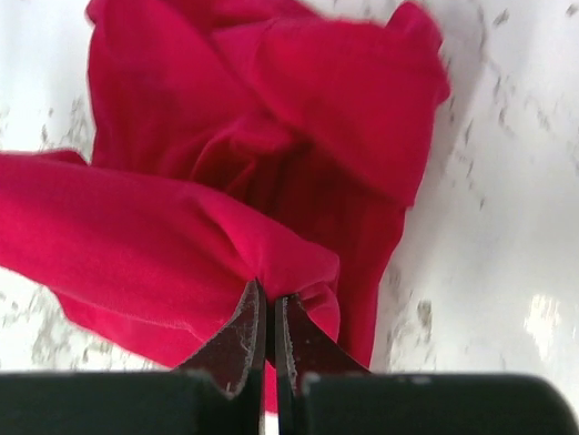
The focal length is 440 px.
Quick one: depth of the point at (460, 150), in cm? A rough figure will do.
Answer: 21cm, roughly.
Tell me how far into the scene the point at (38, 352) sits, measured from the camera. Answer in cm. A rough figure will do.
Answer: Somewhere near 35cm.
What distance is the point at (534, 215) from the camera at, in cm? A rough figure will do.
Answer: Looks like 20cm.
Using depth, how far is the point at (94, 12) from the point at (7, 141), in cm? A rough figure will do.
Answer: Best guess: 17cm.
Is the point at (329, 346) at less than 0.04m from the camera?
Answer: no
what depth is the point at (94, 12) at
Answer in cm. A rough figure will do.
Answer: Close to 26cm.
